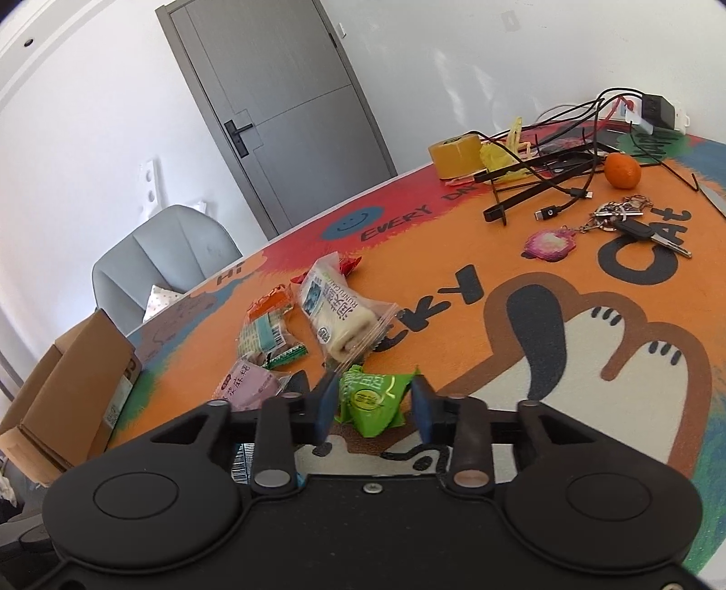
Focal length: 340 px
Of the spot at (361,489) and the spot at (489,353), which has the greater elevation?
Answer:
spot at (361,489)
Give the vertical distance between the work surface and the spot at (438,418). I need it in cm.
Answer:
6.8
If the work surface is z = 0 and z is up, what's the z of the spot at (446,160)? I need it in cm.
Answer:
2.9
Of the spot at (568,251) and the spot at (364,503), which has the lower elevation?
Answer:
spot at (568,251)
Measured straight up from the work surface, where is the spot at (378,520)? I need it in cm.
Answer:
9.6
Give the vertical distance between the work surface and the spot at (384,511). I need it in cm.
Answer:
9.5
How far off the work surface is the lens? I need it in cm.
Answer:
14.9
